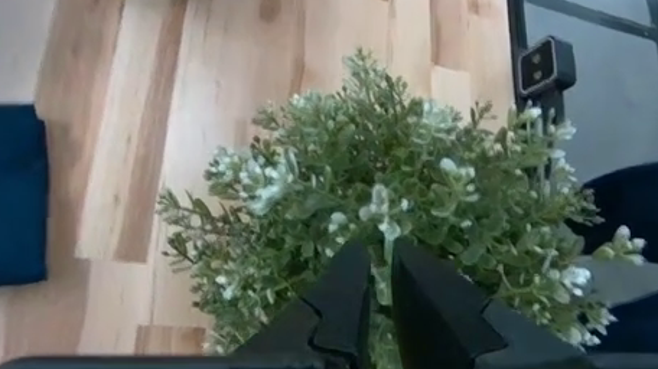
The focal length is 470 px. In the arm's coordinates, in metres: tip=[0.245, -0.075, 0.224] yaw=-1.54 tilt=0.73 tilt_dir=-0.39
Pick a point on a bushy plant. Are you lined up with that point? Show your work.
Bushy plant: pixel (368, 167)
Going straight down, the gripper lands at: (244, 306)
Offset right in the picture: about 0.021 m
Offset up in the picture: about 0.046 m
Picture right, in the arm's axes = (cos(yaw), sin(yaw)) = (cos(-1.54), sin(-1.54)) = (0.031, -1.000)
Picture up, in the arm's axes = (-sin(yaw), cos(yaw)) = (1.000, 0.031)
Move = offset right * picture right + offset up * picture up = 0.021 * (0.031, -1.000) + 0.046 * (1.000, 0.031) = (0.047, -0.020) m
New position = tip + move = (0.245, -0.075) + (0.047, -0.020) = (0.292, -0.095) m
Length of the move = sqrt(0.047^2 + (-0.020)^2) = 0.051 m
Lined up (within 0.02 m)? 0.051 >= 0.02, so no
